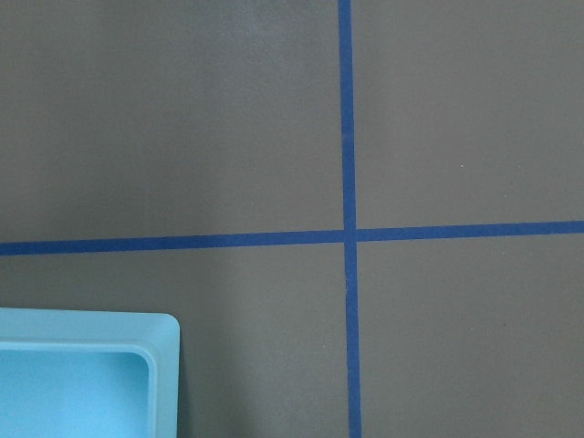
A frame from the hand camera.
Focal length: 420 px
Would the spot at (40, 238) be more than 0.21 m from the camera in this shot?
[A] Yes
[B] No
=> [A] Yes
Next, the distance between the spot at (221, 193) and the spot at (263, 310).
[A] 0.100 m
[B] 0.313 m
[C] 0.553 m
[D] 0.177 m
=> [A] 0.100 m
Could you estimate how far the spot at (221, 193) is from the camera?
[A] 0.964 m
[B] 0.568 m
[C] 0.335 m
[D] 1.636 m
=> [C] 0.335 m
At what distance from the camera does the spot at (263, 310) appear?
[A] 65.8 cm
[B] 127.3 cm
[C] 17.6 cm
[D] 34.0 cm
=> [D] 34.0 cm
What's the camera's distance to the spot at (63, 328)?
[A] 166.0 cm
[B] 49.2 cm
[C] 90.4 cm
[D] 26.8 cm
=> [D] 26.8 cm
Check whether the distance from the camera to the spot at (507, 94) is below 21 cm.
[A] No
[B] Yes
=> [A] No
